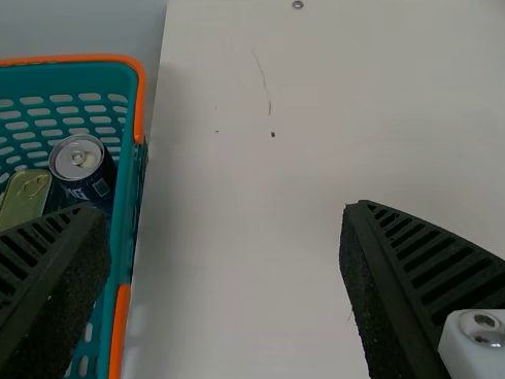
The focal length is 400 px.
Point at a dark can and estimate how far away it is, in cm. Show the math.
Location: (80, 162)
Edge pixels: (63, 140), (109, 200)
Size in pixels = √((109 − 63)² + (200 − 140)²) = 76 px
Real size ≈ 7.5 cm
Depth = focal length × real size / size in pixels = 400 × 7.5 / 76 = 39.5 cm
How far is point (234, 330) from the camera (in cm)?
32.5
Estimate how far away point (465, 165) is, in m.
0.397
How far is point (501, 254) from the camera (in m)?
0.352
